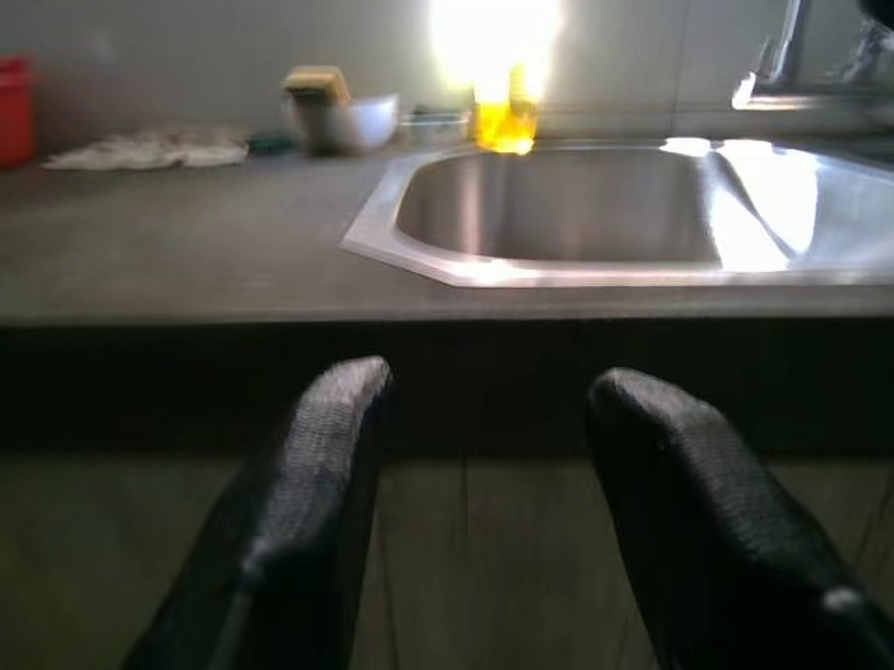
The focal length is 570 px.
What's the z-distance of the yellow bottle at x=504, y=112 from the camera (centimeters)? It's about 70 cm away.
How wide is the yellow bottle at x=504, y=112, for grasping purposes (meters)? Probably around 0.08 m.
